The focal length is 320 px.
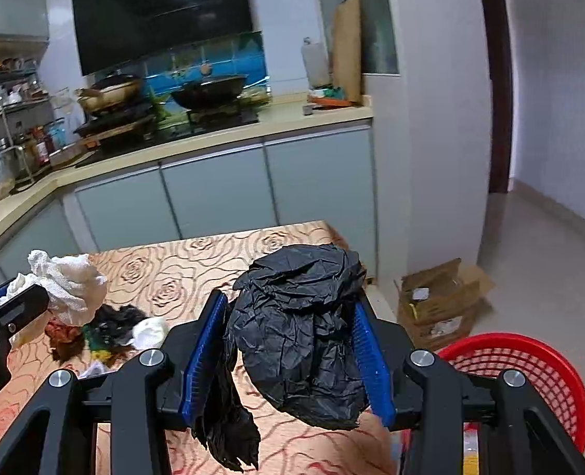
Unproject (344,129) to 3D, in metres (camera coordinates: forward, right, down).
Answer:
(1.047, 0.180, -0.368)

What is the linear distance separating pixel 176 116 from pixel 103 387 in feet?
5.214

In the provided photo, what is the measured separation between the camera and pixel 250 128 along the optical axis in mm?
1000

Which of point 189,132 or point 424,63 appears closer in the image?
point 424,63

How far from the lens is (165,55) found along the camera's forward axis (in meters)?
1.269

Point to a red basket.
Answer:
(533, 374)

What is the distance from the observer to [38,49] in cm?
102.6

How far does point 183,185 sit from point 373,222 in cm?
72.9

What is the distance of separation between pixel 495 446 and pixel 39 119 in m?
1.832

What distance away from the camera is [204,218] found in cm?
111.3

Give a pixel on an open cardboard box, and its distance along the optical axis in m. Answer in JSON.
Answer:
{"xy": [441, 300], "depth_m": 0.953}

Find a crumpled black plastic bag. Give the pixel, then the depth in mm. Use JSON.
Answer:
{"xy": [301, 336], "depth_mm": 97}

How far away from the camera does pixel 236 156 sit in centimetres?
103.3

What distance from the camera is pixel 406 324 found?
103.5cm

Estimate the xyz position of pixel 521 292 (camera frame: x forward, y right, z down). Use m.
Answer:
(1.159, 1.028, 0.261)

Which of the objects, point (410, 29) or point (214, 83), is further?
point (214, 83)

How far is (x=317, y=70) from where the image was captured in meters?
1.345

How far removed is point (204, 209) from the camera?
109.9cm

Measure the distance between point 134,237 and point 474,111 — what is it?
1.241m

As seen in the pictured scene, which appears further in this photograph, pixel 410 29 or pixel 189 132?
pixel 189 132
